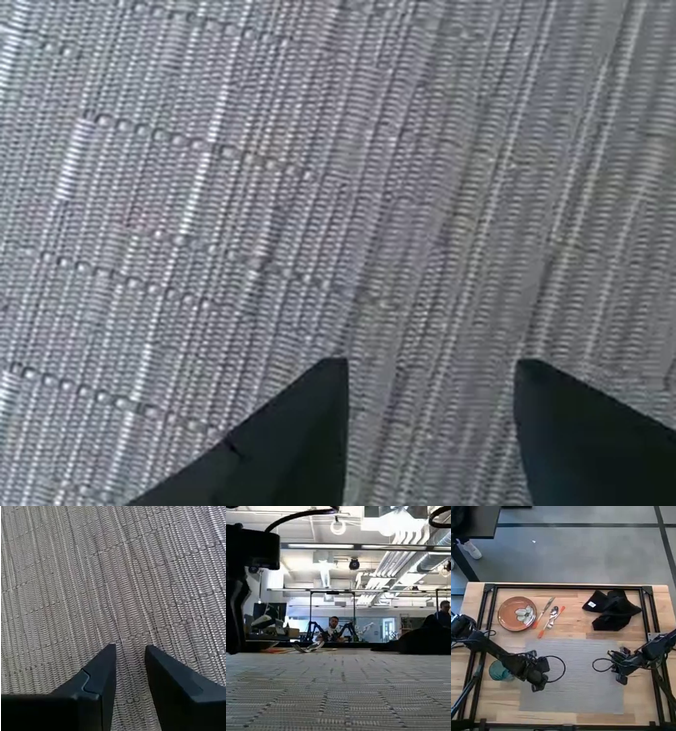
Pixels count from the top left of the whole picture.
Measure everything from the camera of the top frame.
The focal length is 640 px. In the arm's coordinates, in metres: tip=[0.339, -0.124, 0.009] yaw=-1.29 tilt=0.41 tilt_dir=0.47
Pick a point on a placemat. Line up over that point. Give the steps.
Placemat: pixel (324, 154)
Going straight down, the gripper lands at: (428, 377)
Gap right in the image ≈ -0.022 m
Gap up in the image ≈ 0.047 m
Image right, in the arm's axes = (cos(yaw), sin(yaw)) = (cos(-1.29), sin(-1.29)) = (0.277, -0.961)
Image up, in the arm's axes = (-sin(yaw), cos(yaw)) = (0.961, 0.277)
Move = gap right × image right + gap up × image up = -0.022 × (0.277, -0.961) + 0.047 × (0.961, 0.277) = (0.039, 0.034) m
Target = tip + move = (0.339, -0.124) + (0.039, 0.034) = (0.378, -0.090) m
Length of the move = √(0.039² + 0.034²) = 0.052 m
Already lined up (within 0.02 m)? 0.052 ≥ 0.02, so no
